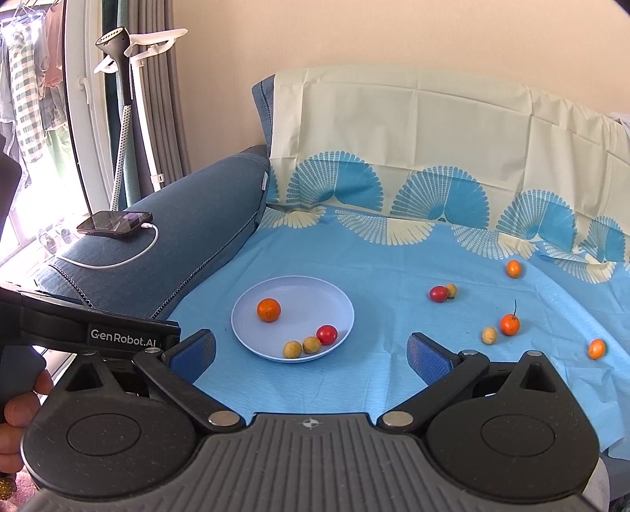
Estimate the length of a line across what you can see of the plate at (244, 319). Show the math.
Actual size ≈ 19.8 cm
Opposite edges: (230, 319), (354, 319)
Size in the image = 354 - 230 = 124 px
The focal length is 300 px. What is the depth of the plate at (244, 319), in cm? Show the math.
Depth = focal length · actual size / size in the image = 300 · 19.8 / 124 = 47.9 cm
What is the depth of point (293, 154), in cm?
76.0
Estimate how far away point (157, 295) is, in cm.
44.8
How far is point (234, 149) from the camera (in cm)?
104.7
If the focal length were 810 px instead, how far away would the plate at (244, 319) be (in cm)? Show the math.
Depth = focal length · actual size / size in the image = 810 · 19.8 / 124 = 129.3 cm
